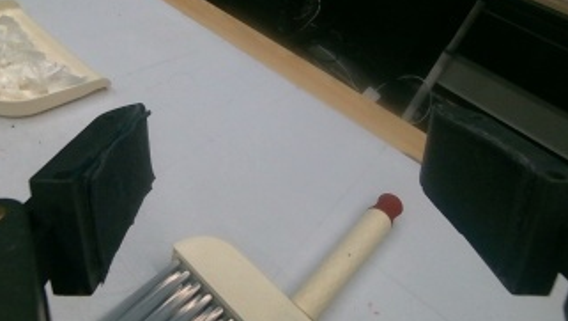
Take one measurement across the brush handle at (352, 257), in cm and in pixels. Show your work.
Real span ≈ 2.0 cm
Endpoints: (338, 245), (361, 264)
Span in the image = √((361 − 338)² + (264 − 245)²) = 30 px
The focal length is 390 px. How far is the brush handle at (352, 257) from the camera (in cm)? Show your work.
Depth = focal length × real span / span in the image = 390 × 2.0 / 30 = 26.0 cm
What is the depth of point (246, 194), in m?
0.31
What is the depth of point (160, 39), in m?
0.46
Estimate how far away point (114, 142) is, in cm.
7.9
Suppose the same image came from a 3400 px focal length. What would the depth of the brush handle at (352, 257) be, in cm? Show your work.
Depth = focal length × real span / span in the image = 3400 × 2.0 / 30 = 226.7 cm
